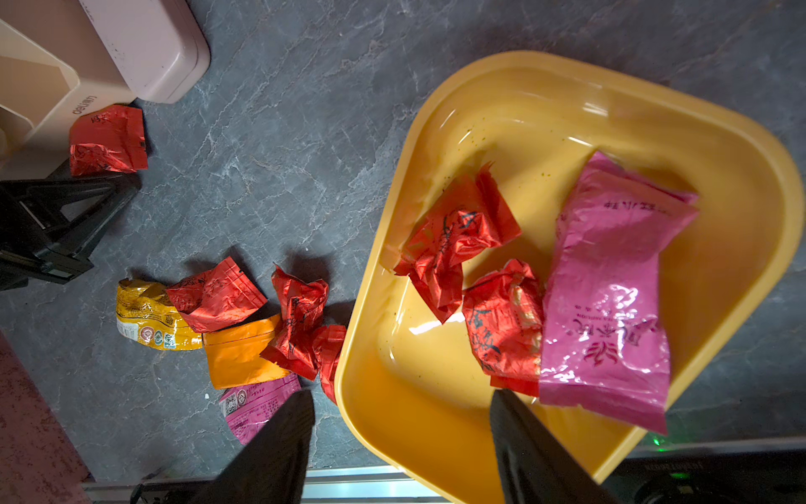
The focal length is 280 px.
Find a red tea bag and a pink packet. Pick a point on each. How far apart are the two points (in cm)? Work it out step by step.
Red tea bag: pixel (468, 223), depth ~ 16.2 cm
Pink packet: pixel (605, 345), depth ~ 14.4 cm
Offset in the image plane ~ 8.8 cm
Depth offset = 16.2 - 14.4 = 1.8 cm
Distance = sqrt(offset in the image plane**2 + depth offset**2) = sqrt(8.8**2 + 1.8**2) = 9.0 cm
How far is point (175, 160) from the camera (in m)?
0.273
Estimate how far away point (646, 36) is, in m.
0.156
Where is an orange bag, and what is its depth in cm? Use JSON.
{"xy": [233, 347], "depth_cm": 27.9}
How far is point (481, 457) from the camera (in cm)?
21.6
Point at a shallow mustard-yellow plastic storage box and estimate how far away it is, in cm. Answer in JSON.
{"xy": [524, 111], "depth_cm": 17.3}
